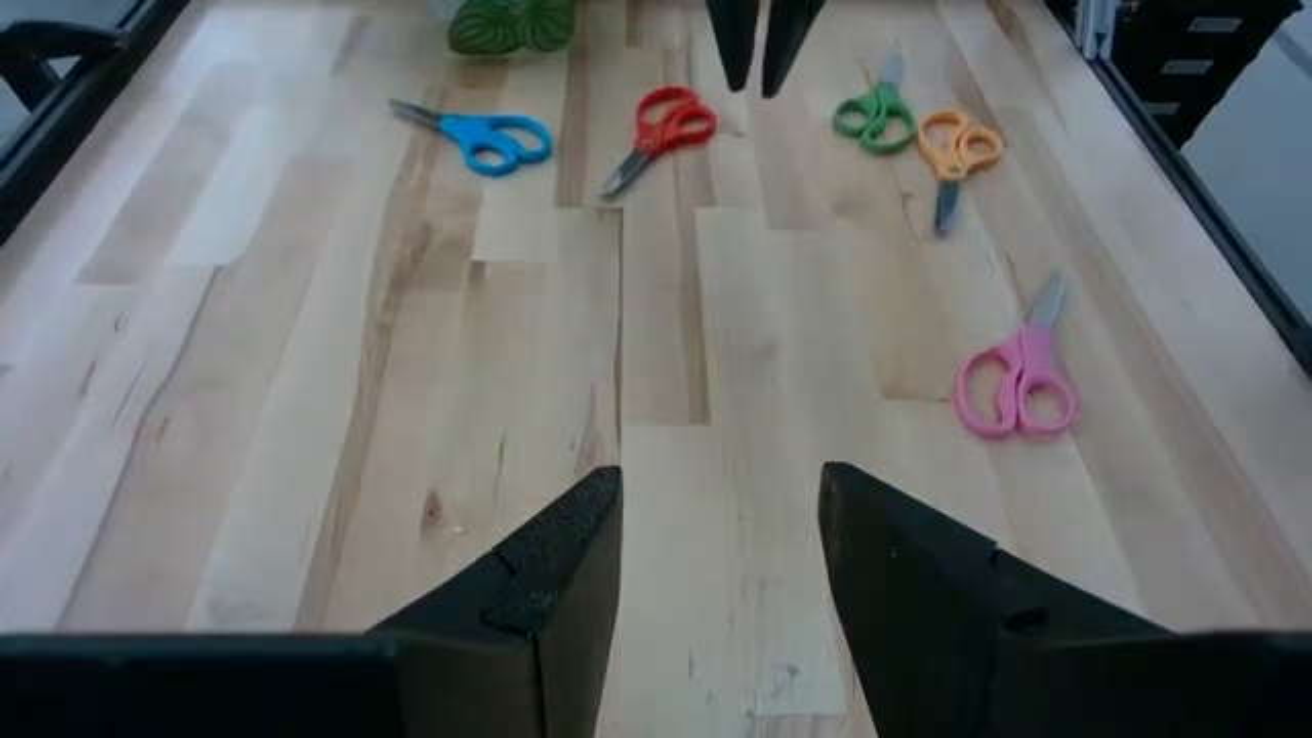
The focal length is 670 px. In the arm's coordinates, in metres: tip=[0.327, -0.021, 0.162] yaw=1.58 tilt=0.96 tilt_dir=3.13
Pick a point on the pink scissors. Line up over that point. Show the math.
Pink scissors: pixel (1028, 351)
Going straight down, the gripper lands at: (681, 690)
Gap right in the image: about 0.182 m
Gap up in the image: about 0.161 m
Image right, in the arm's axes = (cos(yaw), sin(yaw)) = (cos(1.58), sin(1.58)) = (-0.009, 1.000)
Image up, in the arm's axes = (-sin(yaw), cos(yaw)) = (-1.000, -0.009)
Move = gap right * image right + gap up * image up = 0.182 * (-0.009, 1.000) + 0.161 * (-1.000, -0.009) = (-0.163, 0.181) m
Target = tip + move = (0.327, -0.021) + (-0.163, 0.181) = (0.164, 0.160) m
Length of the move = sqrt((-0.163)^2 + 0.181^2) = 0.244 m
Lined up before the move (within 0.02 m)? 0.244 >= 0.02, so no
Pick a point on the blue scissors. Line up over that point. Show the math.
Blue scissors: pixel (472, 130)
Going straight down, the gripper lands at: (681, 690)
Gap right in the image: about -0.135 m
Gap up in the image: about 0.343 m
Image right, in the arm's axes = (cos(yaw), sin(yaw)) = (cos(1.58), sin(1.58)) = (-0.009, 1.000)
Image up, in the arm's axes = (-sin(yaw), cos(yaw)) = (-1.000, -0.009)
Move = gap right * image right + gap up * image up = -0.135 * (-0.009, 1.000) + 0.343 * (-1.000, -0.009) = (-0.342, -0.138) m
Target = tip + move = (0.327, -0.021) + (-0.342, -0.138) = (-0.015, -0.159) m
Length of the move = sqrt((-0.342)^2 + (-0.138)^2) = 0.369 m
Lined up before the move (within 0.02 m)? 0.369 >= 0.02, so no
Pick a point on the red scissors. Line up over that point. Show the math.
Red scissors: pixel (671, 130)
Going straight down, the gripper lands at: (681, 690)
Gap right in the image: about -0.001 m
Gap up in the image: about 0.346 m
Image right, in the arm's axes = (cos(yaw), sin(yaw)) = (cos(1.58), sin(1.58)) = (-0.009, 1.000)
Image up, in the arm's axes = (-sin(yaw), cos(yaw)) = (-1.000, -0.009)
Move = gap right * image right + gap up * image up = -0.001 * (-0.009, 1.000) + 0.346 * (-1.000, -0.009) = (-0.346, -0.004) m
Target = tip + move = (0.327, -0.021) + (-0.346, -0.004) = (-0.019, -0.025) m
Length of the move = sqrt((-0.346)^2 + (-0.004)^2) = 0.346 m
Lined up before the move (within 0.02 m)? 0.346 >= 0.02, so no
